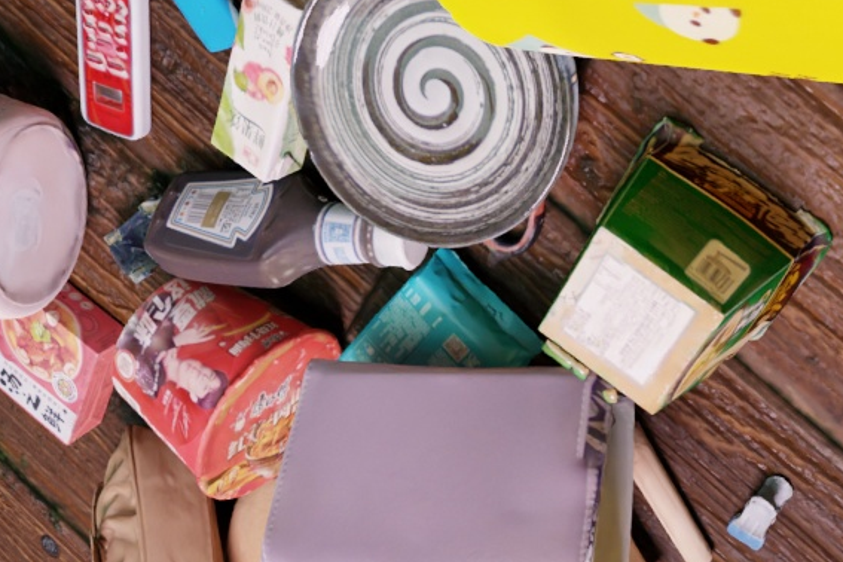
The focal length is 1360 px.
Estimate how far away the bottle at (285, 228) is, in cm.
88.3
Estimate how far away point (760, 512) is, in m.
0.817
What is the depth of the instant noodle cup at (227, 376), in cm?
94.2
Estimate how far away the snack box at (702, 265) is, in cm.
73.6
